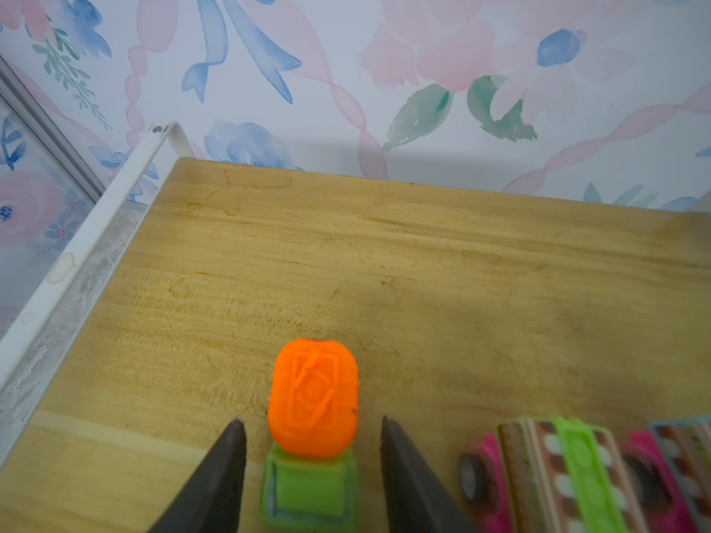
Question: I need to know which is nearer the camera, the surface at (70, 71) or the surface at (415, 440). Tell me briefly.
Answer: The surface at (415, 440) sits closer.

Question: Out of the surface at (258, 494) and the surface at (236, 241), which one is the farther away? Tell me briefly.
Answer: It's the surface at (236, 241).

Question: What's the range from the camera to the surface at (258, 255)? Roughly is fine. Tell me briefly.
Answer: 14 cm.

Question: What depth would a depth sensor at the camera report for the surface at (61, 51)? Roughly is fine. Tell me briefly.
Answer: Maybe 36 cm.

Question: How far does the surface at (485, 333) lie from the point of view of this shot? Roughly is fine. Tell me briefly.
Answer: I'd say 13 cm.

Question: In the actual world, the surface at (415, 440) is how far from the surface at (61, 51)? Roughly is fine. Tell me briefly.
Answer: Best guess: 60 cm.

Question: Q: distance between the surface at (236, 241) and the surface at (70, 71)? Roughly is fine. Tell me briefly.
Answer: Around 49 cm, point to point.

